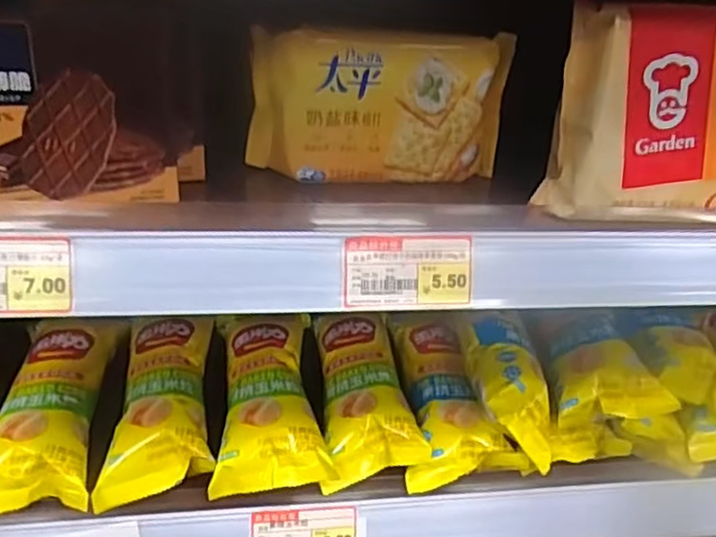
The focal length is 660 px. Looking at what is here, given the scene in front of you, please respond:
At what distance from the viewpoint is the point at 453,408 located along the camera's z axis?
0.47 metres

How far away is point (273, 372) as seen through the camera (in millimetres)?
481

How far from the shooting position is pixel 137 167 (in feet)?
1.16

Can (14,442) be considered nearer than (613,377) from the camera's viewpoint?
Yes

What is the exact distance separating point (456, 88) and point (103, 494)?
1.106 feet

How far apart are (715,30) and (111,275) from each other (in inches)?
13.54

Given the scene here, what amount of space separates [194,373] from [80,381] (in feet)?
0.26

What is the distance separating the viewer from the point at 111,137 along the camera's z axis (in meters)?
0.34

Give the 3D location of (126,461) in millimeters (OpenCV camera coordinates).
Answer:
(-150, 125, 426)

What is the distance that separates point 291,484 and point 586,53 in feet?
1.04

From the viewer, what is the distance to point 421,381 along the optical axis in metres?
0.51

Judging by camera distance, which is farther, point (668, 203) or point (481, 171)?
point (481, 171)

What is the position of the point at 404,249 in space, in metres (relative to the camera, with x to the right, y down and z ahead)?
(0.025, -0.010, 0.354)

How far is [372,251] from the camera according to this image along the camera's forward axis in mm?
351

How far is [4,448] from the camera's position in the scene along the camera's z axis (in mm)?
412

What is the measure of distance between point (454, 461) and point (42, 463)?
26.5 cm

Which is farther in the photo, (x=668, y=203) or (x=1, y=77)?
(x=668, y=203)

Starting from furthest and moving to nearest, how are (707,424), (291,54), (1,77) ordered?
(707,424) > (291,54) > (1,77)

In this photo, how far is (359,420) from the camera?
456mm

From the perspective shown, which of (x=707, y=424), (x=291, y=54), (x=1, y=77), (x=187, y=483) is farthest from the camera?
(x=707, y=424)

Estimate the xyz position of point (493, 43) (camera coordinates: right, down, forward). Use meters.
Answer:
(0.082, -0.136, 0.400)

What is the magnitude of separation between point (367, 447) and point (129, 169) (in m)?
0.24

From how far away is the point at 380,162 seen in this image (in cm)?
41.8
